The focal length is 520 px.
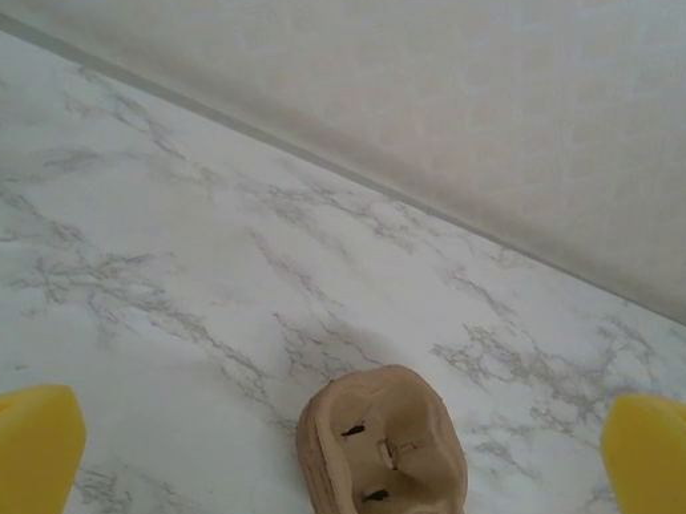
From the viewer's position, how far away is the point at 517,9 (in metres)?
0.419

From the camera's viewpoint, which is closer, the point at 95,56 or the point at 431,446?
the point at 431,446

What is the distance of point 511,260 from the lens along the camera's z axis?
0.607m

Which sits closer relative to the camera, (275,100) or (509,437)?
(509,437)

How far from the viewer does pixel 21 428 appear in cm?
7.8

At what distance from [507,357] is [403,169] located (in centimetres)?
22.7

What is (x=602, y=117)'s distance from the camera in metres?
0.489

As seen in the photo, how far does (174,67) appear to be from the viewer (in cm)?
50.2

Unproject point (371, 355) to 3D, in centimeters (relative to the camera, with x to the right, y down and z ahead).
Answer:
(2.4, 8.4, 44.8)

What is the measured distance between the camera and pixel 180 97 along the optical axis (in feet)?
1.660

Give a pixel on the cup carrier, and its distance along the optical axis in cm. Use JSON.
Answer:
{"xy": [384, 457], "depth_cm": 36.7}

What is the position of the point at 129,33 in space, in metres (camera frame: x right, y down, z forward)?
(-0.199, -0.208, 0.480)

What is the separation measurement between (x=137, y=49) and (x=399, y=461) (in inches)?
17.09

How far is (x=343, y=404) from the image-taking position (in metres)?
0.342

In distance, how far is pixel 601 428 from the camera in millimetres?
530

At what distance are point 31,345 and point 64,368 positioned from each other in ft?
0.083

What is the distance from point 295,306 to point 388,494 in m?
0.164

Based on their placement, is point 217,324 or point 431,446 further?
point 217,324
